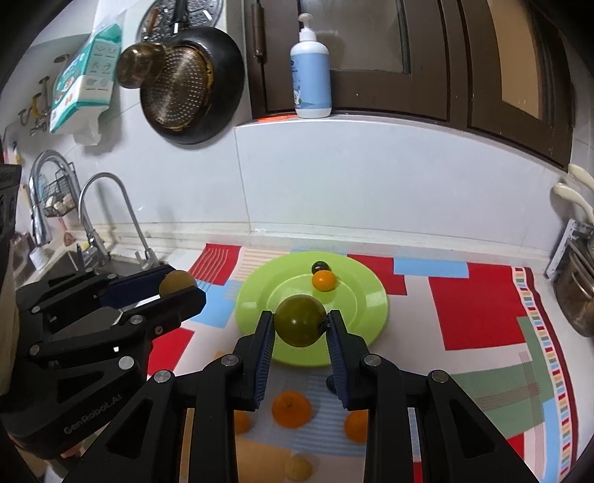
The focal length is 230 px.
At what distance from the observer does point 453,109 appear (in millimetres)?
275

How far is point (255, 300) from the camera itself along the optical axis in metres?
0.333

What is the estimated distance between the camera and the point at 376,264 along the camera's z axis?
385 millimetres

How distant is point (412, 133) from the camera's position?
0.902 ft

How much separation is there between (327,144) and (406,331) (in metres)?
0.295

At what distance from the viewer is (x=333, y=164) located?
0.335 metres

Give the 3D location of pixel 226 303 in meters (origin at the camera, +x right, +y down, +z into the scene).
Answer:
(-0.118, 0.076, 0.347)

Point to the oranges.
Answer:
(291, 408)

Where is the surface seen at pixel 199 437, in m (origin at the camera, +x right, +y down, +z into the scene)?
(-0.026, 0.047, 0.041)

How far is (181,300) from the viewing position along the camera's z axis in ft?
0.363

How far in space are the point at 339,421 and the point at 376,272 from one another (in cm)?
24.8

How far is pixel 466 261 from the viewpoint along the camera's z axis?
0.357m

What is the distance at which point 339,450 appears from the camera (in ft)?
0.546

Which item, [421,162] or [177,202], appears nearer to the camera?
[421,162]

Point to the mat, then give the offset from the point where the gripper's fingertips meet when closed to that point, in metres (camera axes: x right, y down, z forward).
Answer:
(479,308), offset (0.294, 0.051, 0.157)

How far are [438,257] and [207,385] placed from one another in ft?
1.386

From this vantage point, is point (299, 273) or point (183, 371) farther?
point (299, 273)

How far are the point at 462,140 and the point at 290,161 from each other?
282 mm

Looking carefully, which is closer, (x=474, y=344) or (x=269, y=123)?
(x=474, y=344)
